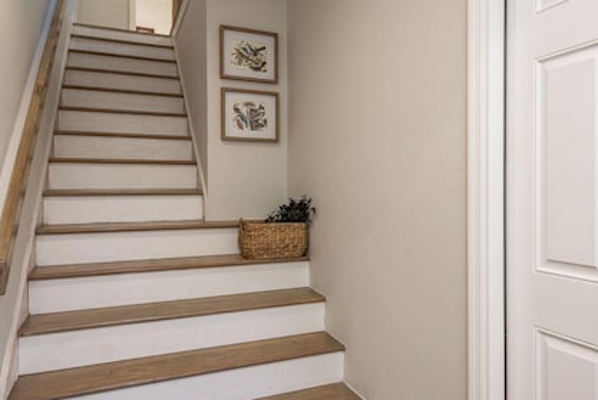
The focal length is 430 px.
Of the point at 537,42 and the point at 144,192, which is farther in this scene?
the point at 144,192

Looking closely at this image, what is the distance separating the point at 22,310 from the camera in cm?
192

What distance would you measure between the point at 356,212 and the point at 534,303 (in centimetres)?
92

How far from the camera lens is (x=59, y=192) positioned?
2.50 m

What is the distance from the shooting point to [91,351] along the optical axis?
1889 millimetres

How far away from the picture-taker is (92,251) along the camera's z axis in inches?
91.4

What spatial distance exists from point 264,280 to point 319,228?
1.37ft

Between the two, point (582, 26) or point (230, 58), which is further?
point (230, 58)

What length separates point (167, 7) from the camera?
7442 millimetres

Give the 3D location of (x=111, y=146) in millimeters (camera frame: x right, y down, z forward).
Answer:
(-1289, -368, 3023)

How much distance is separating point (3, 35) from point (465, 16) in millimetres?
1647

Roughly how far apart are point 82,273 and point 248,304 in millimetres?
792

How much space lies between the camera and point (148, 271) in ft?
7.09

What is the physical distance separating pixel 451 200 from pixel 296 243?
1.21 m

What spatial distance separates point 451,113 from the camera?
4.56ft

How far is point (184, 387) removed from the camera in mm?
1830

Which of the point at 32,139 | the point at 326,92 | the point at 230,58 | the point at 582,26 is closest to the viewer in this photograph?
the point at 582,26

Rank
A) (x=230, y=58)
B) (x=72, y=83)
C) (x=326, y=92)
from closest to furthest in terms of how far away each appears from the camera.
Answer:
(x=326, y=92)
(x=230, y=58)
(x=72, y=83)

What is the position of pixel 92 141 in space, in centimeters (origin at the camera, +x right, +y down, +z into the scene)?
(-140, -40, 299)

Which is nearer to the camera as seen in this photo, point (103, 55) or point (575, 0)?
point (575, 0)

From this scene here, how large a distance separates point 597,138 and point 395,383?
1.19m

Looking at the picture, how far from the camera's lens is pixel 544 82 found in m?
1.15

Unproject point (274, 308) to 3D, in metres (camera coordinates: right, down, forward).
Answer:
(-0.12, 0.55, 2.19)
